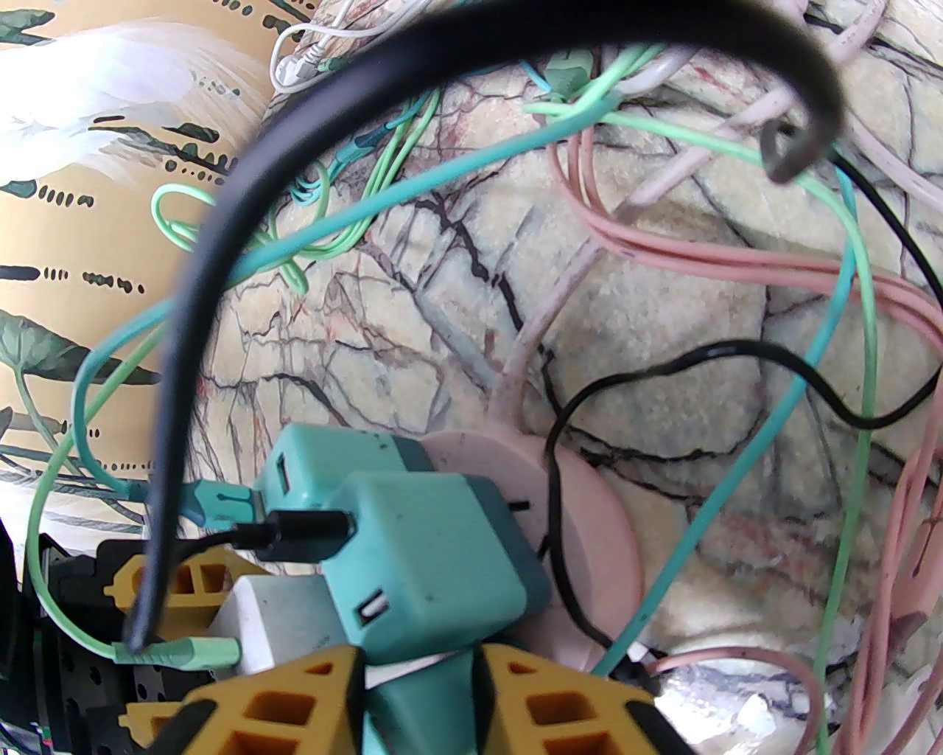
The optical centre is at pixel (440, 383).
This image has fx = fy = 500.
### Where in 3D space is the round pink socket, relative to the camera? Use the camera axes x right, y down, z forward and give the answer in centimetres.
(4.5, 4.2, 11.6)

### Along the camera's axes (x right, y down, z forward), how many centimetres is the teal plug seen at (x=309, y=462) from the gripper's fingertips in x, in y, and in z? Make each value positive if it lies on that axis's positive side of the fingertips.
(-3.1, -2.9, 3.1)

